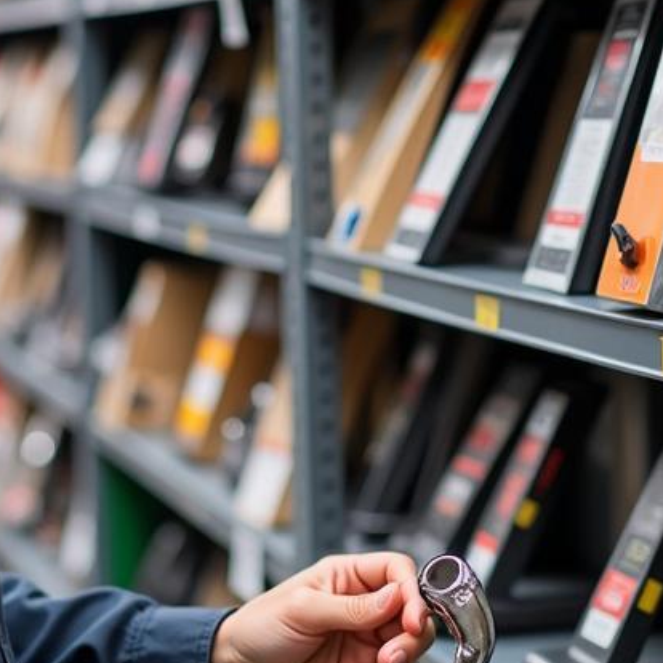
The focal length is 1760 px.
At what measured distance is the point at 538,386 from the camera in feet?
7.36

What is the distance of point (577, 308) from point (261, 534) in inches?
43.4

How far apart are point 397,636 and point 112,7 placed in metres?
2.10

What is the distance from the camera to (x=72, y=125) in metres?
4.02

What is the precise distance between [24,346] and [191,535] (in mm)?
1083

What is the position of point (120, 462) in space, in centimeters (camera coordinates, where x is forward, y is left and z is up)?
(378, 46, -28)

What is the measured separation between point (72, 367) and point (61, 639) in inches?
93.2

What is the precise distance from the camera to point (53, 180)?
411cm

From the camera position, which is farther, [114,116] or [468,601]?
[114,116]

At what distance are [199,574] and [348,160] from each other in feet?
4.45

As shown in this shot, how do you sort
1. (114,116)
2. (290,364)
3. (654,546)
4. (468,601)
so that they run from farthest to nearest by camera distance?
(114,116) > (290,364) > (654,546) > (468,601)

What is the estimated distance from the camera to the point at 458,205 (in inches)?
83.6

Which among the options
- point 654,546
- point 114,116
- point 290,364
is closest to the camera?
point 654,546

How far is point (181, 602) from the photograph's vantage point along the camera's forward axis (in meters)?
3.58

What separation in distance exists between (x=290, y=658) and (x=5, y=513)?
3163 millimetres

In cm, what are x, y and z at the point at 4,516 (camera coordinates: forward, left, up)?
(475, 90, -51)

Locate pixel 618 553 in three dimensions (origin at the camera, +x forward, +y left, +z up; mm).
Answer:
(1886, -305, -237)

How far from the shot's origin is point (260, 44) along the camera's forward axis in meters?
3.31

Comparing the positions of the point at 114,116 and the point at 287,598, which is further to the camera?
the point at 114,116

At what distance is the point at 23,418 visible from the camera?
4.98 meters

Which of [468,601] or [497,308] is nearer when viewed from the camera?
[468,601]

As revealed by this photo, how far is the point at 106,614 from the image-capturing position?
1.77 metres

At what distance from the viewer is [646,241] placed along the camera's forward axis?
1.64 m
